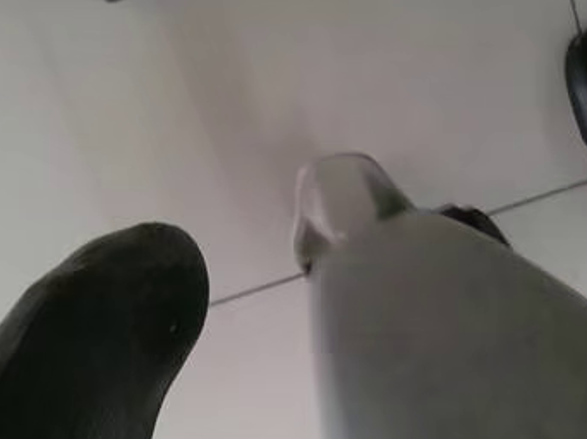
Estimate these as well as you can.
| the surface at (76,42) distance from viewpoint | 0.614 meters |
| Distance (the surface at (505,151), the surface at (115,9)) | 0.358 meters |
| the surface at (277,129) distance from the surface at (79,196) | 0.183 meters |
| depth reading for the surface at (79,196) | 0.635 meters |
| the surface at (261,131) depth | 0.619 meters |
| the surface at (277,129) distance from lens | 0.618 meters |
